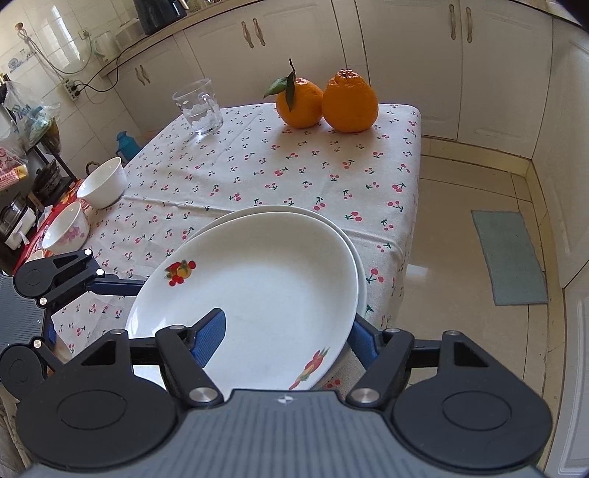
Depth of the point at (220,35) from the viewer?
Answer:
94.1 cm
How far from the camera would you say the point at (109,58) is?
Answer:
120.1 cm
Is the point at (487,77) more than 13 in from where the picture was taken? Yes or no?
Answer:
yes
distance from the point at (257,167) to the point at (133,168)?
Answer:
31.7 cm
